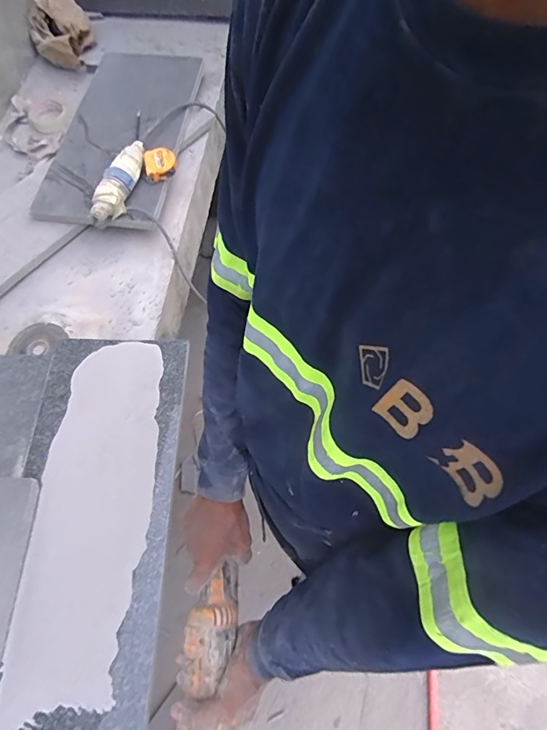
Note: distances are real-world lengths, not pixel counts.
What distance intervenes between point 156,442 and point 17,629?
0.896ft

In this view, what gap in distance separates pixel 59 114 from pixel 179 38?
1.350ft

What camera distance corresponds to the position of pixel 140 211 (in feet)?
2.495

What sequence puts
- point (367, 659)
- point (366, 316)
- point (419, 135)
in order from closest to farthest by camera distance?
1. point (419, 135)
2. point (366, 316)
3. point (367, 659)

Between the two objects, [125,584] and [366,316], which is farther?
[125,584]

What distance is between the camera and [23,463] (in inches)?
23.05

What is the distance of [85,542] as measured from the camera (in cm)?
54.4

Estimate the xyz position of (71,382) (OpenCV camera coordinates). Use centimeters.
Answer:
(-31.4, 2.8, 63.8)

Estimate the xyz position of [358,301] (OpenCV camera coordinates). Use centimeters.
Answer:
(4.3, -3.2, 20.7)

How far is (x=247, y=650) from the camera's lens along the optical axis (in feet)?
1.506

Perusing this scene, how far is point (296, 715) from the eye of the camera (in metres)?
1.110

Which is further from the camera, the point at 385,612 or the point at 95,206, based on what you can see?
the point at 95,206

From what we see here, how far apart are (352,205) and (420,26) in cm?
6.8

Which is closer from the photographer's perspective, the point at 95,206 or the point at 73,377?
the point at 73,377

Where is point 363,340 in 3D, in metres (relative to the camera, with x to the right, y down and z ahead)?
(0.046, -0.013, 0.212)

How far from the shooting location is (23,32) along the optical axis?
0.987 metres

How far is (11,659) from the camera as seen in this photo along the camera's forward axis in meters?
0.491

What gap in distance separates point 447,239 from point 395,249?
0.084ft

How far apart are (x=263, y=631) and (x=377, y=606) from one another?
0.677 ft

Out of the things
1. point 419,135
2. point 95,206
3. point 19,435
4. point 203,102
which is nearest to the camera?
point 419,135

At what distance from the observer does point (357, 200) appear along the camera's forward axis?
191 millimetres

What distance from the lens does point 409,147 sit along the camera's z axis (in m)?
0.161

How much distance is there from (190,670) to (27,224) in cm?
78.1
